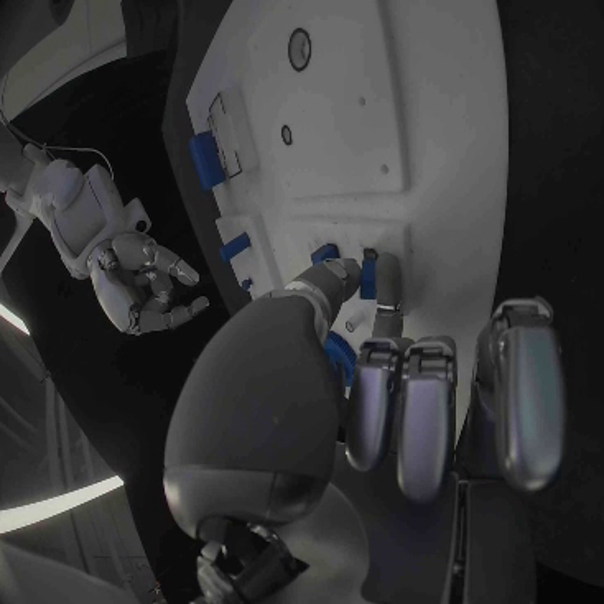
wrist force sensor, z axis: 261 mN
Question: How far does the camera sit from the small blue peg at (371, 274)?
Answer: 12.9 cm

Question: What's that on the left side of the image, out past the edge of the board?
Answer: It's another robot hand and forearm, mostly white and grey.

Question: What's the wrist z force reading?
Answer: The wrist z force reads 261 mN.

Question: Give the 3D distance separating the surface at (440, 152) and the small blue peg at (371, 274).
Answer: 6.8 cm

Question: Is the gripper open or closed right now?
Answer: The thumb and one finger are pinched nearly closed around a small blue part, while the other fingers are held apart from them.

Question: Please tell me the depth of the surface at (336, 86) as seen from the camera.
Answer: 10.0 cm

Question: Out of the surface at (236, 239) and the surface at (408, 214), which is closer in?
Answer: the surface at (408, 214)

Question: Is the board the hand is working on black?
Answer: No, the board is white.

